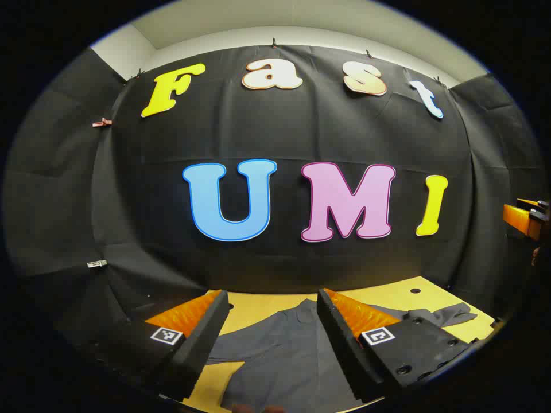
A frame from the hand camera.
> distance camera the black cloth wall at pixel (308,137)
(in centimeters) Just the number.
59.0
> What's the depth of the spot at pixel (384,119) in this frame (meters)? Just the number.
0.558
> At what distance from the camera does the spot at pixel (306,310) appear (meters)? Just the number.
0.590
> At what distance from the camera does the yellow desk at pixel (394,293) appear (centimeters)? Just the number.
61.0
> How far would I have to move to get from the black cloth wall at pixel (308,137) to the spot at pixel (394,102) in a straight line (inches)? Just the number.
17.9
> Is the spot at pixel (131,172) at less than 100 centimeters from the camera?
Yes
